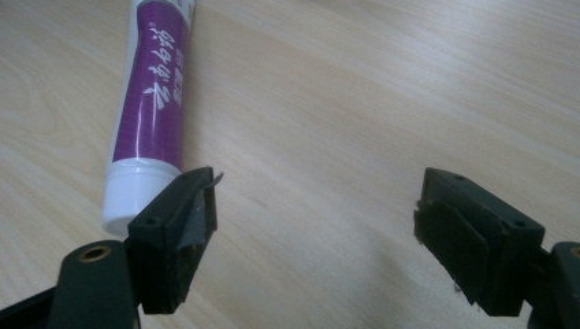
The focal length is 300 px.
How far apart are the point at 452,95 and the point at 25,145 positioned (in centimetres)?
23.4

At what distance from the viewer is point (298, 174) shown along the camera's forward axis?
0.144 meters

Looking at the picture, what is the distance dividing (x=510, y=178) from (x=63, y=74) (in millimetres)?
256

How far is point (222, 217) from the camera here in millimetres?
135

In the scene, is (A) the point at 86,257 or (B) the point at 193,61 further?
(B) the point at 193,61

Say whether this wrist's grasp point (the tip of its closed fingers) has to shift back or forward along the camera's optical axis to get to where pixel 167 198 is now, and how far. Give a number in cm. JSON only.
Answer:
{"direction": "back", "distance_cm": 3.9}

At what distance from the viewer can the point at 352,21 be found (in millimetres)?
200

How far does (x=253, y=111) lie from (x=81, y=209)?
0.315 feet

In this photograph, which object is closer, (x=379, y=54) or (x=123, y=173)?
(x=123, y=173)

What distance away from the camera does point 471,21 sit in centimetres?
19.7

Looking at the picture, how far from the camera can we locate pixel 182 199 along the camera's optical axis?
0.238 feet

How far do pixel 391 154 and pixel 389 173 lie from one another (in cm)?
1.1

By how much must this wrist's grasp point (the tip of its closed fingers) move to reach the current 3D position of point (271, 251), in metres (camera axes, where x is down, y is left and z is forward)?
(0.031, 0.016, 0.014)

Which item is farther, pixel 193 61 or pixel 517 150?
pixel 193 61

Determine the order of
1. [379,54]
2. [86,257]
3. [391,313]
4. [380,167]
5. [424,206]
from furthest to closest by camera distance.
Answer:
[379,54]
[380,167]
[391,313]
[424,206]
[86,257]

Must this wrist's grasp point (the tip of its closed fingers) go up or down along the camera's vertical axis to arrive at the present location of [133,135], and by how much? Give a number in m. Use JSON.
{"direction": "up", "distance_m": 0.019}

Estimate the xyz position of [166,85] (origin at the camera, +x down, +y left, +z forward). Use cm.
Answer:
(-3.6, 5.7, 13.7)

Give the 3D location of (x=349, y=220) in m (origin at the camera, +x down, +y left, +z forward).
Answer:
(0.025, -0.027, 0.133)

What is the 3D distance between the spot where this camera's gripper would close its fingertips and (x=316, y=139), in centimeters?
4.6

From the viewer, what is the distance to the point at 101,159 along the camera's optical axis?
15.1 cm

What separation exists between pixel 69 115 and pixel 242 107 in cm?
9.8

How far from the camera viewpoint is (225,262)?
0.125 metres

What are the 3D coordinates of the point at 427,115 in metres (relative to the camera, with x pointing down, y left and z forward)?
(-0.026, -0.074, 0.159)

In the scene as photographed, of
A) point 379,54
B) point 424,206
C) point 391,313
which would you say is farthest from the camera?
point 379,54

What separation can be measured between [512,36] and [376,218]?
0.518 feet

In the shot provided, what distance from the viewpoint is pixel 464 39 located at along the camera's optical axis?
18.8 cm

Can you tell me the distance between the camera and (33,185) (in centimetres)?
14.5
